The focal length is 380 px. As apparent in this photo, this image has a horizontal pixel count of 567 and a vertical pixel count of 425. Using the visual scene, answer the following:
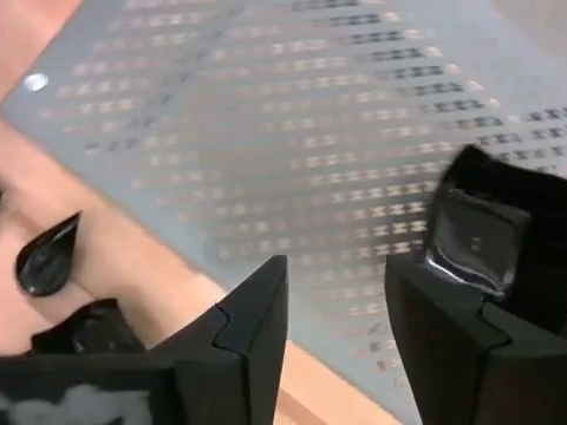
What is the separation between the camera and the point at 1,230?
382 mm

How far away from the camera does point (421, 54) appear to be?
0.720ft

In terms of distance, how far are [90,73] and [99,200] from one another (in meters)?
0.183

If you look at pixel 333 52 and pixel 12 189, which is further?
pixel 12 189

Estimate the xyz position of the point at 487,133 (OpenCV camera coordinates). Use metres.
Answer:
(0.123, -0.047, 0.224)

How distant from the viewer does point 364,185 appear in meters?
0.225

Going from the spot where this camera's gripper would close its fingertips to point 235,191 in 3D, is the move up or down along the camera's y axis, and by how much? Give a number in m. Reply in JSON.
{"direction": "up", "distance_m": 0.030}

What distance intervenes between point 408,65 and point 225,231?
145 mm

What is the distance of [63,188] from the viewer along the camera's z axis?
38.1 cm

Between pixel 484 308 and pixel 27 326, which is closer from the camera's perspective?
pixel 484 308

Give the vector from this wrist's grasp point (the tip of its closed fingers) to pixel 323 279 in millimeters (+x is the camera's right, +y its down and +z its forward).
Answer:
(6, 21, 117)

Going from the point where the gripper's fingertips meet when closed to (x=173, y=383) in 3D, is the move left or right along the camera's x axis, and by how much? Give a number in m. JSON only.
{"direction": "left", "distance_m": 0.028}

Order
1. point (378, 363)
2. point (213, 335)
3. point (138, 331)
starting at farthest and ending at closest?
point (138, 331) → point (378, 363) → point (213, 335)

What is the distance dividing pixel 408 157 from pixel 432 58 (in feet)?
0.196

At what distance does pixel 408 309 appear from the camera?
3.47 inches

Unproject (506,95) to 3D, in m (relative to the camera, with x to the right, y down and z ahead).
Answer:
(0.135, -0.071, 0.223)

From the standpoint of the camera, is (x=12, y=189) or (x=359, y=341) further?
(x=12, y=189)

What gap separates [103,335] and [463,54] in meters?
0.365

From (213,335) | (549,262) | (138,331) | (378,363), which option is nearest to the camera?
(213,335)

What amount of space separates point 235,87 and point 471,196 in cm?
14.8

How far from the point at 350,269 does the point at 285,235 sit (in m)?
0.043

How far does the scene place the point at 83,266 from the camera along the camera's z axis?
1.252 ft

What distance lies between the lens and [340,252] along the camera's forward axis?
8.89 inches

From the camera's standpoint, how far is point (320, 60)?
22.4 cm

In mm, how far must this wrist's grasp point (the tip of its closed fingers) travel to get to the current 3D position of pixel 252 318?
45

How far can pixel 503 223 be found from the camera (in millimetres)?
198

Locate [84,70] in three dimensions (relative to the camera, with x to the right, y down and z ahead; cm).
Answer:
(-11.2, -8.0, 22.3)
